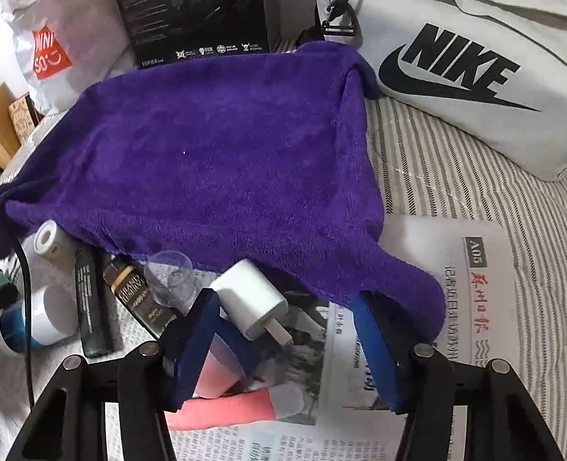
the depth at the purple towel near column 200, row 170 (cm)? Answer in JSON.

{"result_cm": 19.7}

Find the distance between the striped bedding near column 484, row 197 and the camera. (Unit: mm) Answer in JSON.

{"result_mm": 169}

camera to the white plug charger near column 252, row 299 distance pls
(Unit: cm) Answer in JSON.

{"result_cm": 11.9}

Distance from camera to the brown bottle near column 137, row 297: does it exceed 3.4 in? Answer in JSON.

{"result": true}

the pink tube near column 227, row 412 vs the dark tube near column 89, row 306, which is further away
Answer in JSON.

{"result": "dark tube"}

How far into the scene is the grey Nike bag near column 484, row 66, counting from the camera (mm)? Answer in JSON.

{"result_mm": 140}

